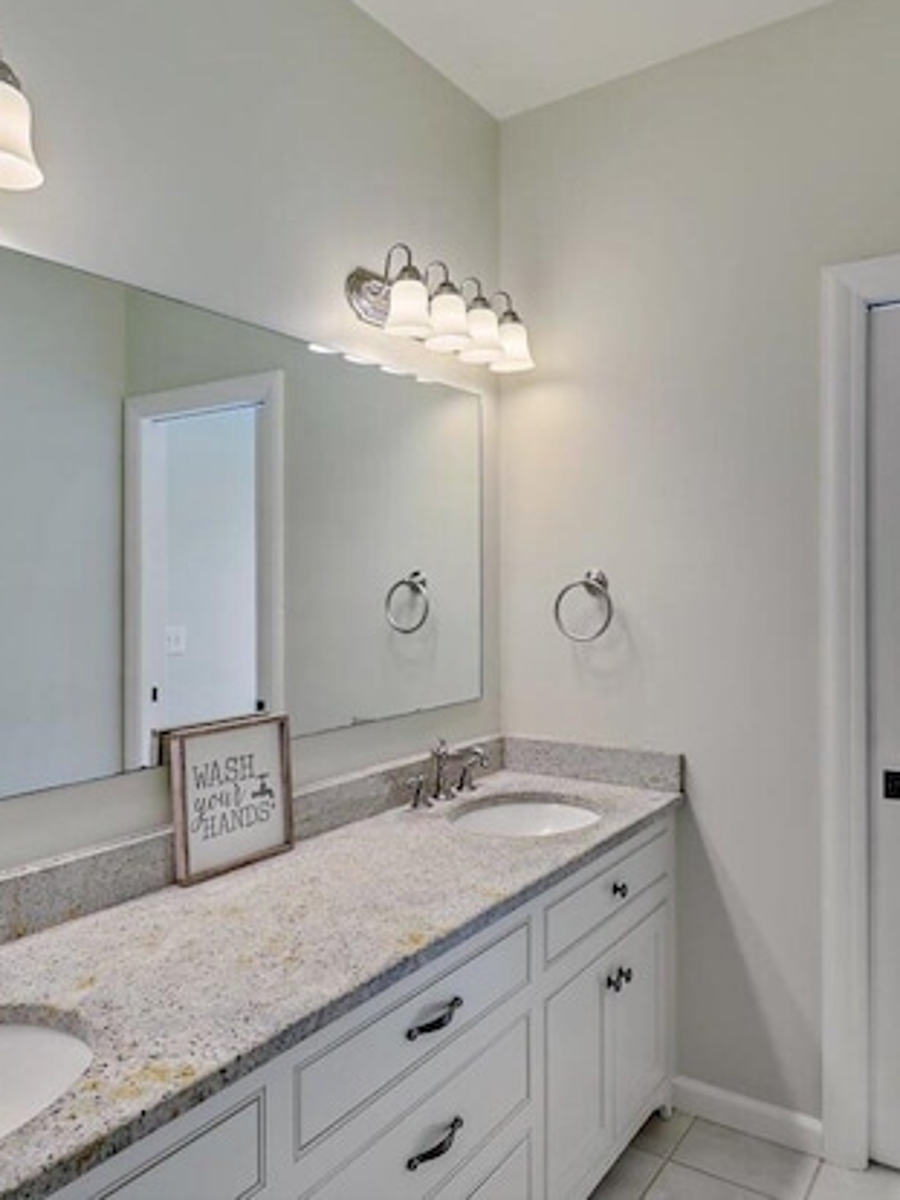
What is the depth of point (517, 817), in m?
2.199
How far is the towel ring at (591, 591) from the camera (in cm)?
233.8
